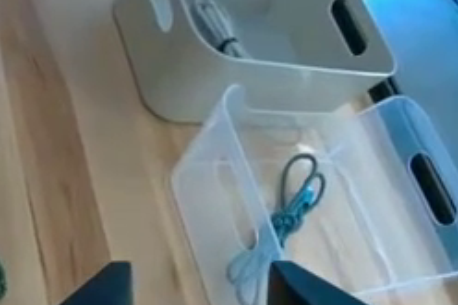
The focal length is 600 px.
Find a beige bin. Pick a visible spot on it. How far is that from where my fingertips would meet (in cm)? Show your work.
Where the fingertips would meet: pixel (209, 286), depth ≈ 10.9 cm
Beige bin: pixel (307, 32), depth ≈ 53.6 cm
Forward = object depth - fingertip depth = 53.6 - 10.9 = 42.7 cm
Right of the fingertips ≈ 12.9 cm
Down from the fingertips ≈ -15.4 cm
Distance = √(forward² + right² + down²) = √(42.7² + 12.9² + (-15.4)²) = 47.2 cm
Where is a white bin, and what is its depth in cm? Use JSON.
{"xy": [381, 239], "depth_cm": 47.9}
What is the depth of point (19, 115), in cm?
37.8
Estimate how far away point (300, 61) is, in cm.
54.2
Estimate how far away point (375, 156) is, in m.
0.518
